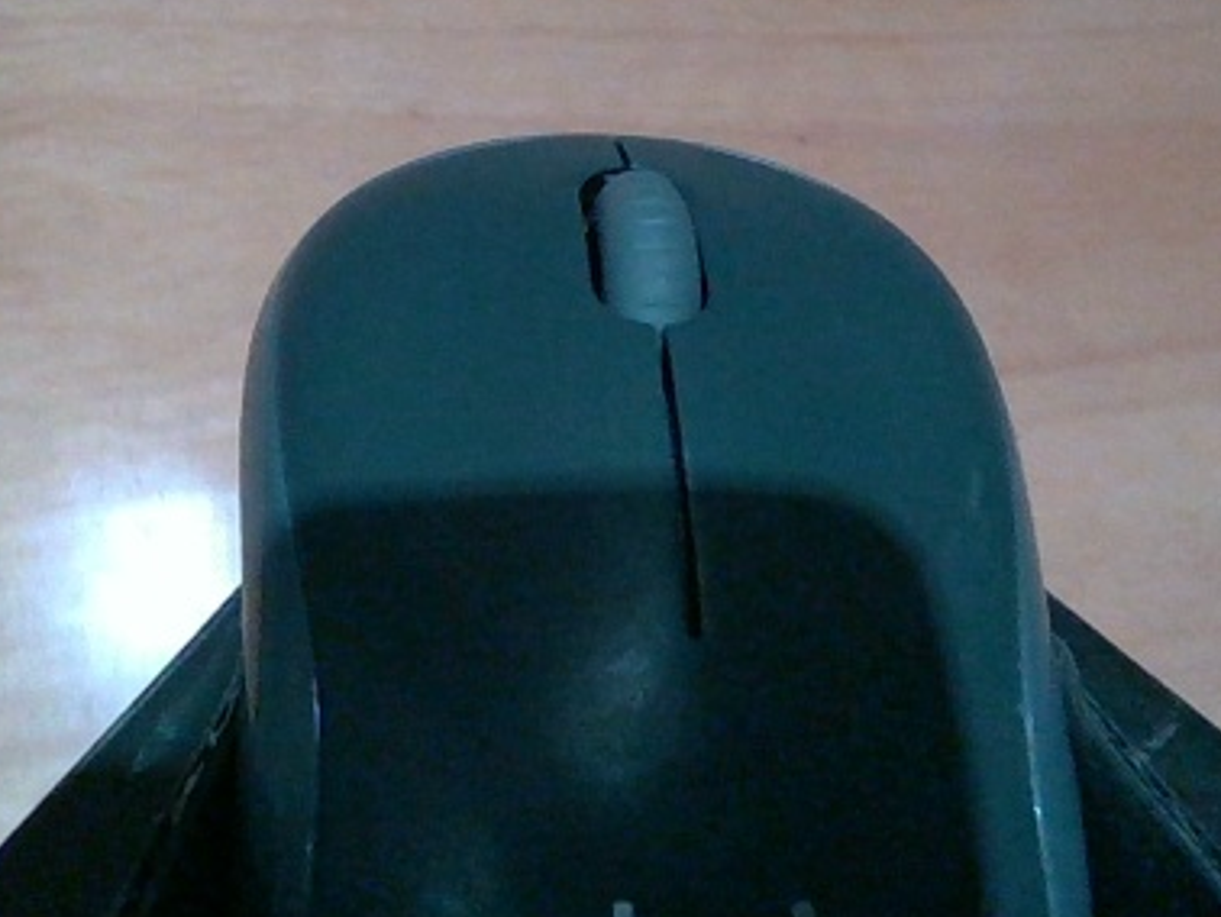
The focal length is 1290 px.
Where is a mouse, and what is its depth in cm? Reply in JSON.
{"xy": [654, 766], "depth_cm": 7.2}
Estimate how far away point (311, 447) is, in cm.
8.4
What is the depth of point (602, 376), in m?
0.085
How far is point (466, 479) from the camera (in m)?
0.081
